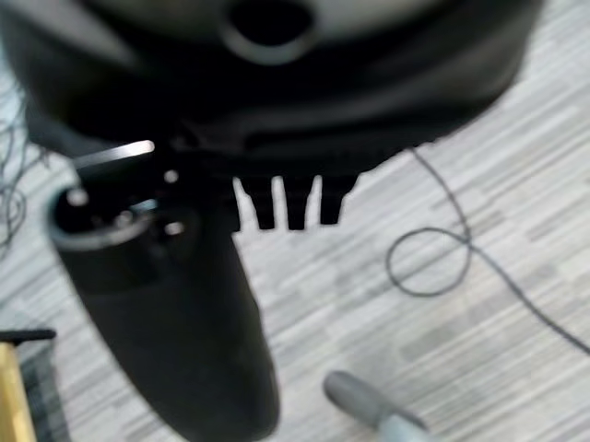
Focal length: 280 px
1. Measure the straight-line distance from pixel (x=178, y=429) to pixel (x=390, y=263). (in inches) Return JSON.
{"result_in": 25.4}
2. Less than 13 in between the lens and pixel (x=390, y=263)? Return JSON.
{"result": false}
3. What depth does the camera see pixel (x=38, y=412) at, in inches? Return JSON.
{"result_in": 31.3}
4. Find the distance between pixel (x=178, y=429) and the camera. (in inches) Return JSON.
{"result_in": 3.7}
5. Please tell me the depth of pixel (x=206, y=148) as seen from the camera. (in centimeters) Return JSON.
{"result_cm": 5.5}
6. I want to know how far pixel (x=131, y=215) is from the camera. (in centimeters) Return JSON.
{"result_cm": 6.1}
